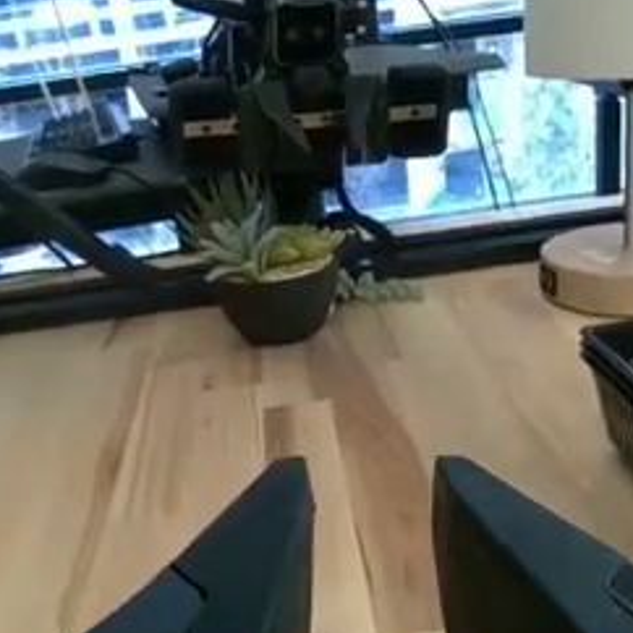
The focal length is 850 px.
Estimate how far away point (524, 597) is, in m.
0.07
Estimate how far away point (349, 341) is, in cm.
64.7
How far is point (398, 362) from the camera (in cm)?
60.1
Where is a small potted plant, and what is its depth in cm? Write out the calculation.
Pixel: (273, 275)
Endpoints: (180, 224), (331, 308)
Size in pixels = √((331 - 180)² + (308 - 224)²) = 173 px
Real size ≈ 13.7 cm
Depth = focal length × real size / size in pixels = 850 × 13.7 / 173 = 67.3 cm
